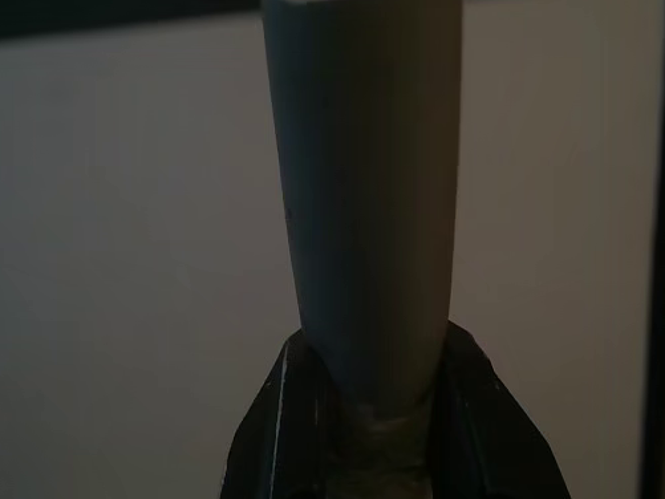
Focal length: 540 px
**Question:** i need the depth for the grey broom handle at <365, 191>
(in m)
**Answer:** 0.065 metres

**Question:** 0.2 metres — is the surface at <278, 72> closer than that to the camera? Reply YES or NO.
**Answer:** YES

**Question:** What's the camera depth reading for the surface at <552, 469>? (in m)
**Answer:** 0.071 metres

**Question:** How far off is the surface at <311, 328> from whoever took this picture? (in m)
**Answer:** 0.082 metres

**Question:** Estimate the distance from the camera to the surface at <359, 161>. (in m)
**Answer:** 0.063 metres

